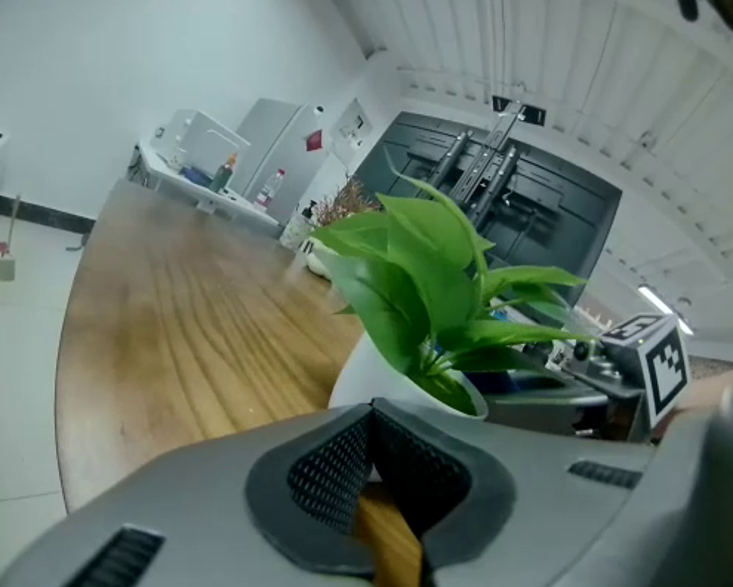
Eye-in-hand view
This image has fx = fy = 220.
Input: What's the z-distance of point [336, 294] from the camera, in m?
Output: 0.55 m.
Input: Tell me how far into the scene point [288, 175] sits, measured from the camera. (in m)
Output: 1.45 m.
Input: Say the depth of point [262, 131]. (in m)
Output: 1.27 m.
Input: point [511, 200] further from lens than point [228, 429]
True or false?
Output: True.
Input: What's the depth of point [199, 429] in this frame, in m?
Output: 0.09 m.
Input: Depth to point [376, 412], please. (in m)
Output: 0.10 m.
Input: I need the actual distance from point [511, 200] to point [376, 412], not the on-screen one. (in m)
Output: 0.93 m.
